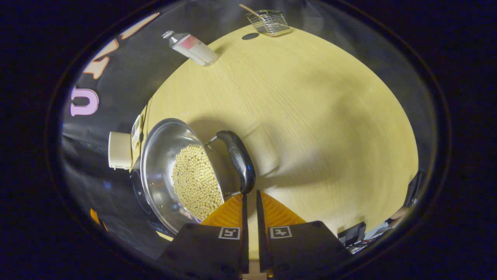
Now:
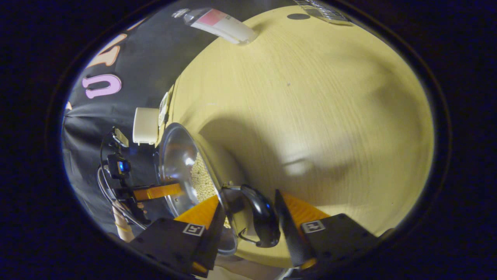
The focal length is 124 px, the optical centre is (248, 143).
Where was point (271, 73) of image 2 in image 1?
[229, 83]
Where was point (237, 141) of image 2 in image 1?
[210, 133]
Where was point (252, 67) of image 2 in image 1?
[216, 81]
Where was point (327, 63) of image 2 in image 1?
[266, 69]
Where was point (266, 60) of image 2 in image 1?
[225, 75]
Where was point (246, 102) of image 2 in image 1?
[213, 105]
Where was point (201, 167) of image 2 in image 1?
[181, 166]
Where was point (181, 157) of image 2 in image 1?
[162, 163]
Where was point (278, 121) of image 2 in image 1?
[238, 110]
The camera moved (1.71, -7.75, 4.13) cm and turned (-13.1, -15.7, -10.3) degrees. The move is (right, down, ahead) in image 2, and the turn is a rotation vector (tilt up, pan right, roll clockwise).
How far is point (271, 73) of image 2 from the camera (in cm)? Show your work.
Match in image 1: (229, 83)
Lens distortion: too large to triangulate
Estimated depth ≈ 14.9 cm
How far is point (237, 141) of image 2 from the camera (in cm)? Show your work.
Match in image 1: (210, 133)
Lens distortion: small
Corrected for the turn = (210, 133) rotated by (13.1, 15.7, 10.3) degrees = (249, 101)
Shift in y = 101 − 141 = -40 px
Pixels from centre = 101 − 143 = -42 px
Depth = (focal length × move down − pixels from centre × move ahead) / shift = (124 × (-7.75) − (-42) × 4.13) / (-40) = (-961 − (-173.46)) / (-40) = -787.54 / (-40) = 19.7 cm
